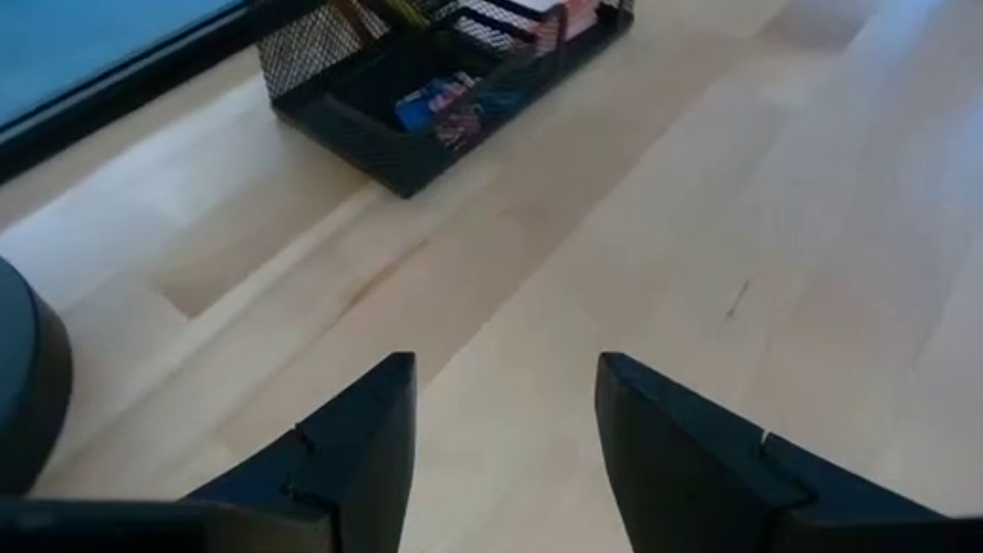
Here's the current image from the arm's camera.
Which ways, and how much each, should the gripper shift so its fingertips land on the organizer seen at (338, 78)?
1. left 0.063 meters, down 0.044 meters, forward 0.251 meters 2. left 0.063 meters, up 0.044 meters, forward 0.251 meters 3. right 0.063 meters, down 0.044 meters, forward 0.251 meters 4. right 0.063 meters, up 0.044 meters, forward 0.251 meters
2.
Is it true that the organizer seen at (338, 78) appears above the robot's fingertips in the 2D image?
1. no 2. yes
2.
